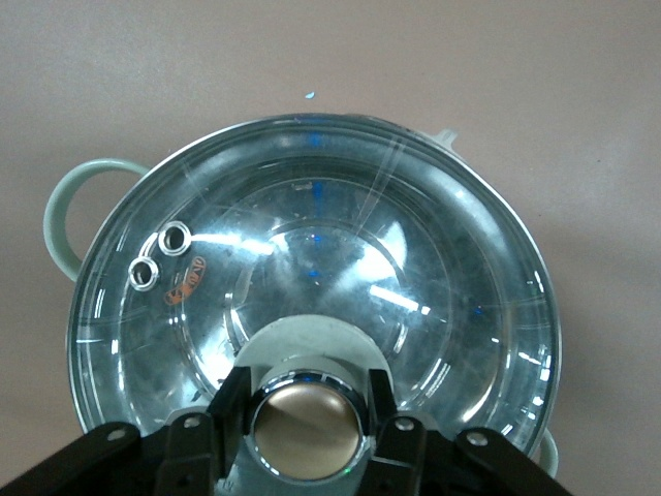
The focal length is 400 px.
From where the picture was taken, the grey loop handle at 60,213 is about 0.20 meters away.
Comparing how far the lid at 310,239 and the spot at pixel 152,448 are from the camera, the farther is the lid at 310,239.
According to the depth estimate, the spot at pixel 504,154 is 0.31 meters from the camera.
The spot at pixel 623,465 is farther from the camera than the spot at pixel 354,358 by 0.19 meters.
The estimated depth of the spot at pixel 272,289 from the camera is 0.29 meters.
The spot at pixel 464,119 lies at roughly 0.31 meters from the camera.
